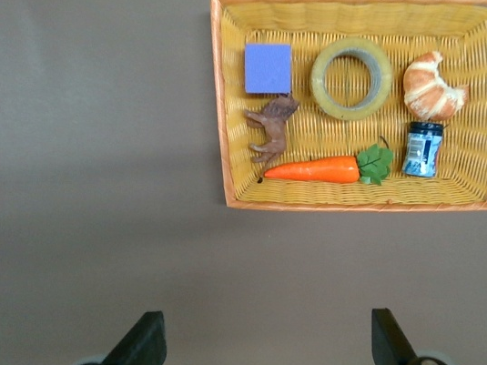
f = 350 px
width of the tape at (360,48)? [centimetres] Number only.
11.0
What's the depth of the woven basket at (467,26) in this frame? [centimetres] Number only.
48.1
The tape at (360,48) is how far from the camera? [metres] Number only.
0.466
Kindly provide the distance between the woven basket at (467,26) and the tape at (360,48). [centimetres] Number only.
15.7
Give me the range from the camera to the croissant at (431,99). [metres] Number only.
0.483
